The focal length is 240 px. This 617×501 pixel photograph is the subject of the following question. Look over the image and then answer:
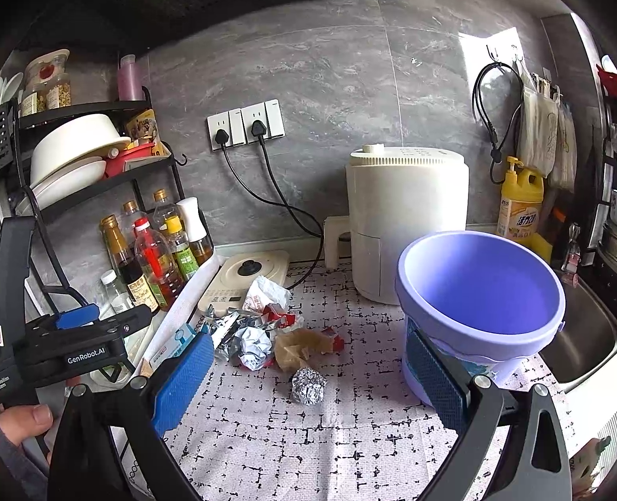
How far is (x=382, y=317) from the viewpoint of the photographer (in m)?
0.393

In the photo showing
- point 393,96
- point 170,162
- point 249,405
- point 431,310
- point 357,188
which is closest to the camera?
point 431,310

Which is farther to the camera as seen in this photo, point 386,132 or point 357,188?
point 386,132

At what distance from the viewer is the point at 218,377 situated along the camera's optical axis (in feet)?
1.051

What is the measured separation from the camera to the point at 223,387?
0.303 metres

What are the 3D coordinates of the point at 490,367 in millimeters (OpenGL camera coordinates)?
(157, -98, -147)

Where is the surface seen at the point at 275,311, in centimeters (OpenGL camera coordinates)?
(-5.3, -9.6, -37.5)

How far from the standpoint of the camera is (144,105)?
0.417 m

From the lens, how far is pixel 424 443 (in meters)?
0.187

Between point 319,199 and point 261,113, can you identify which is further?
point 319,199

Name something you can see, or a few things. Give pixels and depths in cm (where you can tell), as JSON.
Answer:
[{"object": "white air fryer", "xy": [404, 220], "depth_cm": 32.6}, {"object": "foil ball", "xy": [309, 385], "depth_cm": 26.3}, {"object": "sink", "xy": [587, 339]}, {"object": "purple bucket", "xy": [480, 300], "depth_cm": 27.9}]

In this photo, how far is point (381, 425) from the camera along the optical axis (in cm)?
22.3

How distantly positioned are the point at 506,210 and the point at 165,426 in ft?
2.259

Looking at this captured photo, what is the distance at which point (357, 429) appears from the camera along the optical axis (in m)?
0.226

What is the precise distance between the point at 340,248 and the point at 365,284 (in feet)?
0.612

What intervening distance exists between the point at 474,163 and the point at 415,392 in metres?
0.532

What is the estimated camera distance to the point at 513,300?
0.227 meters

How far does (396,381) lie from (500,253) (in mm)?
220
